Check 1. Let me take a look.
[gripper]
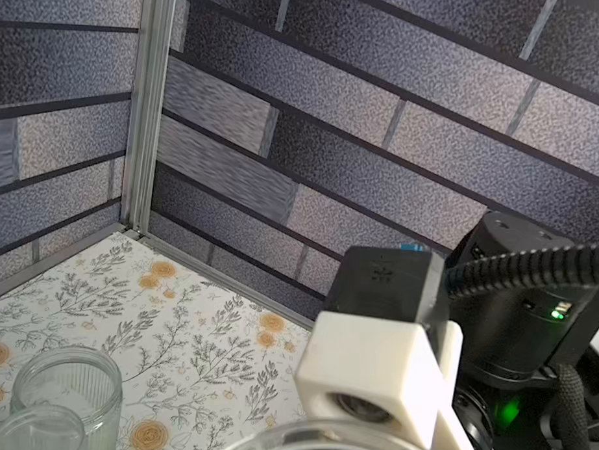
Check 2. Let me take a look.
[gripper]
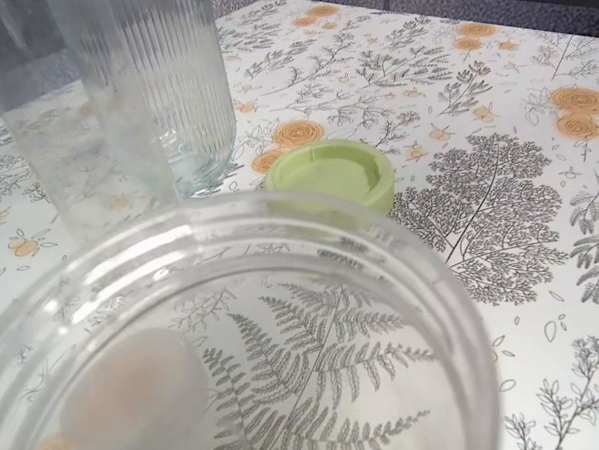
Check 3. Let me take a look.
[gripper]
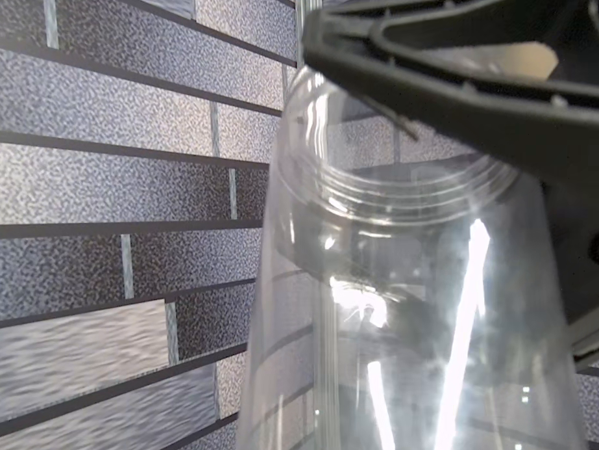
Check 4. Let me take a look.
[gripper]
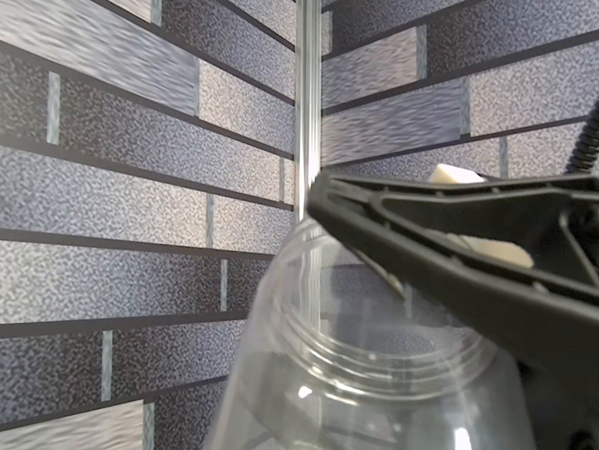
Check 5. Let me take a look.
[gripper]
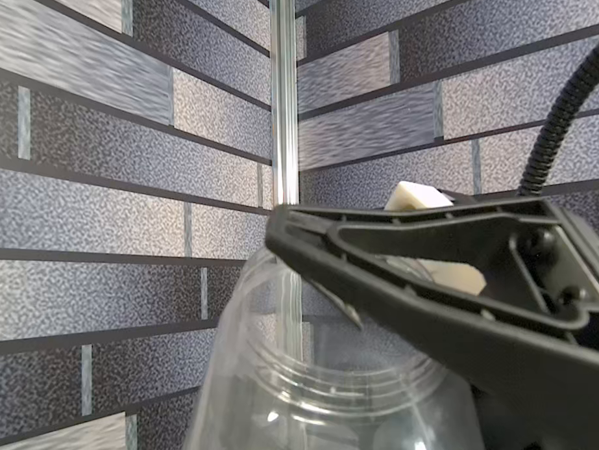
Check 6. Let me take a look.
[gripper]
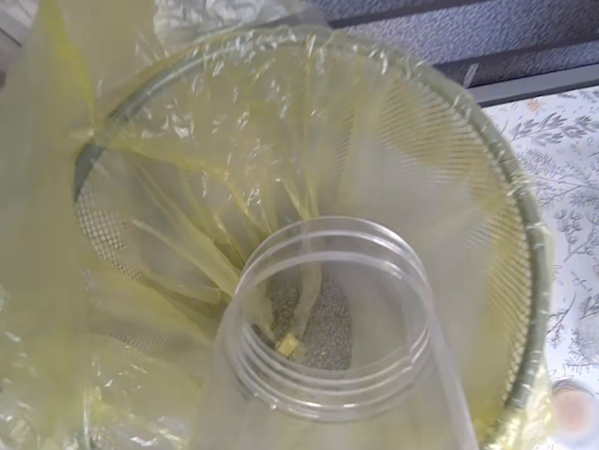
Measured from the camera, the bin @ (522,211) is 0.201 meters away.
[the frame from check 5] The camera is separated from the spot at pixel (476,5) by 0.618 meters.
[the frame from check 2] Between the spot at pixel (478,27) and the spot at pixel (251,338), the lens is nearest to the spot at pixel (251,338).
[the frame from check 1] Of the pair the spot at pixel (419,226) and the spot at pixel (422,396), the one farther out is the spot at pixel (419,226).
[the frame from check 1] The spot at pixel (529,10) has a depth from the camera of 0.538 meters.
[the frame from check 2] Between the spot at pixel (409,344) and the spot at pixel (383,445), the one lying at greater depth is the spot at pixel (409,344).
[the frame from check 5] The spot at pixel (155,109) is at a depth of 0.607 meters.
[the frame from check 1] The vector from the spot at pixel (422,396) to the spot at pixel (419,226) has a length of 0.607 meters.
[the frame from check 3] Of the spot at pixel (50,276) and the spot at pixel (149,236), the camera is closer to the spot at pixel (50,276).
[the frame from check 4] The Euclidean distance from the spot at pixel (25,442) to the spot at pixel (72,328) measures 0.107 meters.
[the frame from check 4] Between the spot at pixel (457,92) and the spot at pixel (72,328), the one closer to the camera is the spot at pixel (72,328).
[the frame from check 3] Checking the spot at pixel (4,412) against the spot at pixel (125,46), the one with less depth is the spot at pixel (4,412).
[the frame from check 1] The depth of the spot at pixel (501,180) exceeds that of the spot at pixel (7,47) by 0.081 meters.
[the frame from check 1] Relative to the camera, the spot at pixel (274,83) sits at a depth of 0.686 meters.
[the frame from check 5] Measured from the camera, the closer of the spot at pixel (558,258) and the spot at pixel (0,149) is the spot at pixel (558,258).
